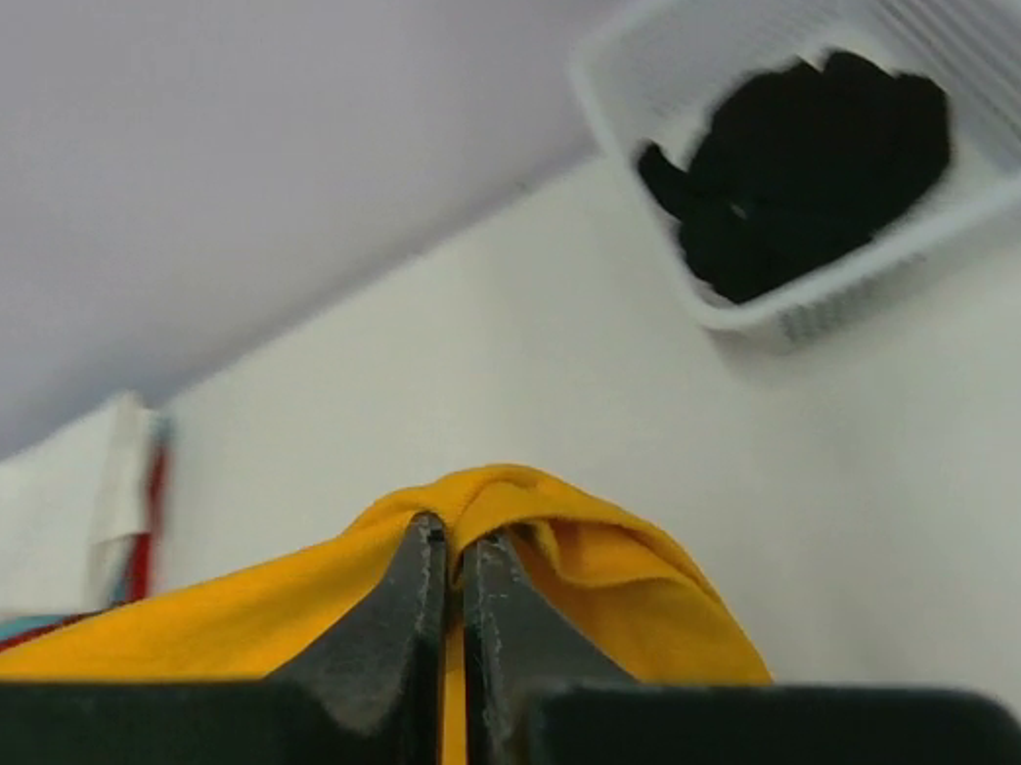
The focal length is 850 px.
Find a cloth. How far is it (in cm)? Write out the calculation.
Pixel: (818, 157)
Edges: (677, 230), (942, 89)
Apparent size = √((942 − 677)² + (230 − 89)²) = 300 px
True size ≈ 20.2 cm
Depth = focal length × true size ÷ apparent size = 850 × 20.2 ÷ 300 = 57.2 cm
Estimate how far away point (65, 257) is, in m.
0.82
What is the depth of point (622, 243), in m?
0.68
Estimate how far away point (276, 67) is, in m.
0.71
